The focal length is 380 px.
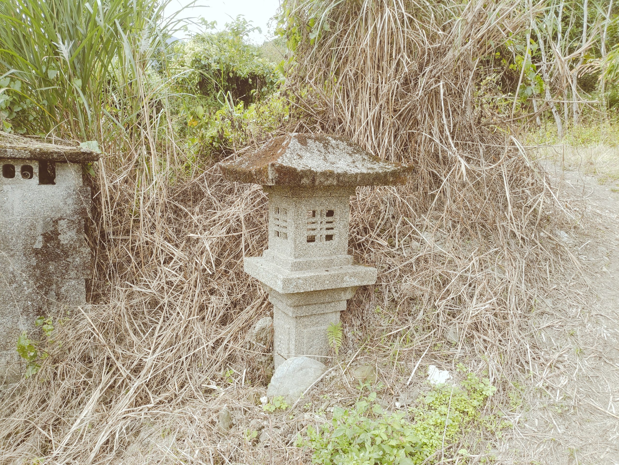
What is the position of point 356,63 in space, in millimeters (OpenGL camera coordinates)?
(378, 1363, -3096)

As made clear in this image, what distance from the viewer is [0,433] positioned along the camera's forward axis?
2.21 meters

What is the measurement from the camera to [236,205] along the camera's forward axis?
318 centimetres

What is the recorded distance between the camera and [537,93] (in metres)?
3.32

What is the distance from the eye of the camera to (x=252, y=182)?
6.59 feet

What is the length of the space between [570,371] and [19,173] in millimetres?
3476

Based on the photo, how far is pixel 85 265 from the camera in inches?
104

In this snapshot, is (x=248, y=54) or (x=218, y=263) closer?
(x=218, y=263)

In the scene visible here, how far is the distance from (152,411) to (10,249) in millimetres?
1383

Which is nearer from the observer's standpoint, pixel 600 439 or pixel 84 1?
pixel 600 439

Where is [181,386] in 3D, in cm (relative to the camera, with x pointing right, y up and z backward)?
(-83, -99, -247)

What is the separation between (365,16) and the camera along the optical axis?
304 cm

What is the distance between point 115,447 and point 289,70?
3.23 meters

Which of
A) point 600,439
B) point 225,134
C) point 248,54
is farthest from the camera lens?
point 248,54

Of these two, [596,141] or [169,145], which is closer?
[169,145]

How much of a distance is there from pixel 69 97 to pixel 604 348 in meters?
3.85

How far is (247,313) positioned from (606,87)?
392 inches

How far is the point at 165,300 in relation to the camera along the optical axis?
2787 millimetres

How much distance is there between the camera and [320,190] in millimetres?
2143

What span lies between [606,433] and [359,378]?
1.16 meters

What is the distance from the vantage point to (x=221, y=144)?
3.72 meters

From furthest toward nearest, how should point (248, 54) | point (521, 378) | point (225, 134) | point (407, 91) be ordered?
point (248, 54), point (225, 134), point (407, 91), point (521, 378)

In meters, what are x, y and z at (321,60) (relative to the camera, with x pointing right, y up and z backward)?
(0.11, 1.52, -3.38)
